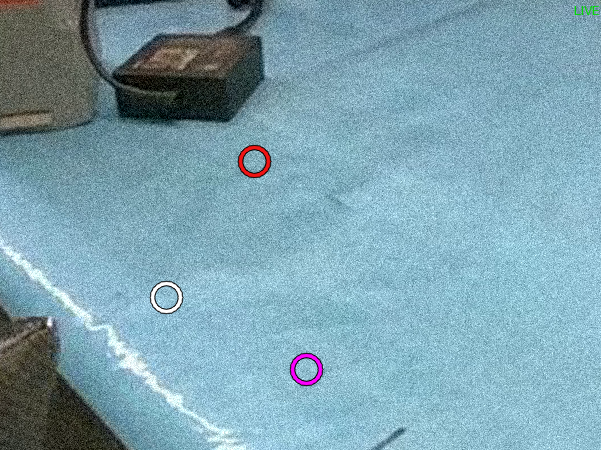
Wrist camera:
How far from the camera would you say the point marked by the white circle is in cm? Depth: 41.6 cm.
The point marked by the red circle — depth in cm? It's roughly 53.1 cm from the lens.
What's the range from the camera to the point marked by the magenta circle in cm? I'd say 36.9 cm.
